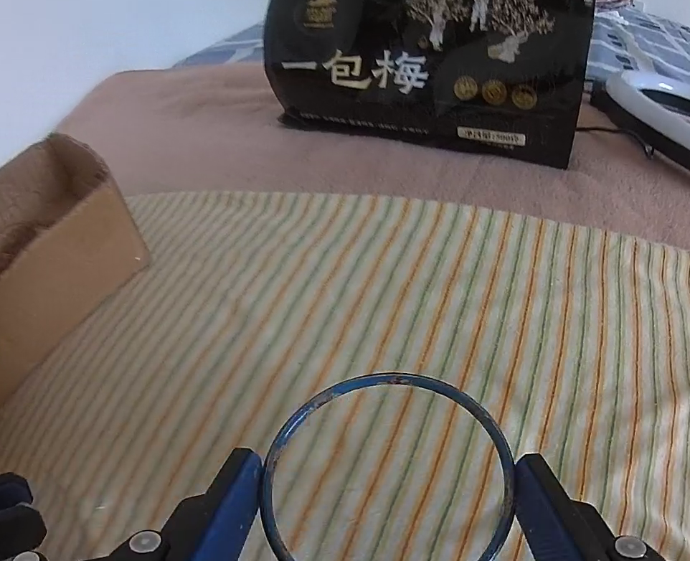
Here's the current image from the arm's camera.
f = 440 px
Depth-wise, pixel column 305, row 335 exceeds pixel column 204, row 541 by one hundred twenty-four millimetres.
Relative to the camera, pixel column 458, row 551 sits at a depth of one hundred twenty-three millimetres.
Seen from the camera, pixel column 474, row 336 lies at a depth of one hundred eighty-two millimetres.
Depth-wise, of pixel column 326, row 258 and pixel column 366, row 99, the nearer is pixel column 326, row 258.
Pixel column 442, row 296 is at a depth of one hundred ninety-nine millimetres.
